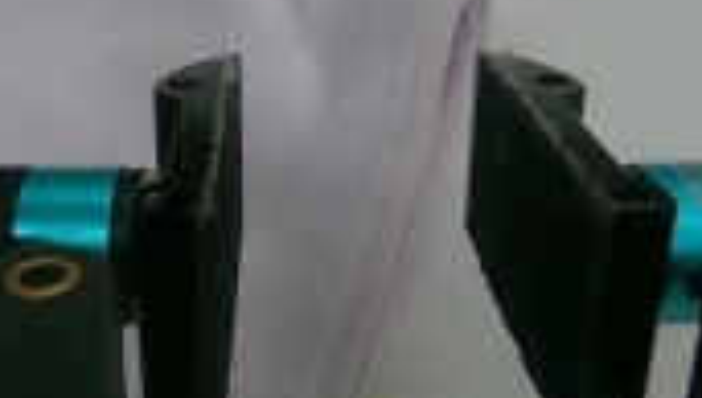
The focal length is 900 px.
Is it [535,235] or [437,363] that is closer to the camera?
[535,235]

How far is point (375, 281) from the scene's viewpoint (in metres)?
0.16

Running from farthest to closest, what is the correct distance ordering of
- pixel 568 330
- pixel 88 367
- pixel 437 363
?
pixel 437 363 > pixel 568 330 > pixel 88 367

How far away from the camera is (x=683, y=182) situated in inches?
3.26

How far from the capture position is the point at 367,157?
171mm

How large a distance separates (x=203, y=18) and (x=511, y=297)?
4.64 inches

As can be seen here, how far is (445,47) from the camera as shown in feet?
0.60

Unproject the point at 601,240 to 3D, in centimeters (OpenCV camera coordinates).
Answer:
(2.0, 0.3, 7.7)

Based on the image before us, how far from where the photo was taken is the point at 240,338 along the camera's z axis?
155 mm

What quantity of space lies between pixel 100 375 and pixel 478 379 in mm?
99

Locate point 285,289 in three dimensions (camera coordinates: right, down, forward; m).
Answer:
(-0.012, 0.015, 0.159)

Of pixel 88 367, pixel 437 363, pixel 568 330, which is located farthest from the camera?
pixel 437 363

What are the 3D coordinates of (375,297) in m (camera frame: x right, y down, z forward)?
(0.004, 0.016, 0.157)

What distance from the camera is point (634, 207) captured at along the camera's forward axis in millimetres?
76

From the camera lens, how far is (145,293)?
0.248 ft

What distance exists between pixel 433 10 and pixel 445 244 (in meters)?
0.06

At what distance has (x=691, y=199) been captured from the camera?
8.1 cm

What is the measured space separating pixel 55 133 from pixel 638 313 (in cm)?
13.4

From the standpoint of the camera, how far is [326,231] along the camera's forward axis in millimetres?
164

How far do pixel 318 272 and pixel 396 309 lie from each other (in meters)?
0.01

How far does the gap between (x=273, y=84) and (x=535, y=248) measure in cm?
10.2

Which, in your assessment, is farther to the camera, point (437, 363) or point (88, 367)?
point (437, 363)

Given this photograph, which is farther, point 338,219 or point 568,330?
point 338,219
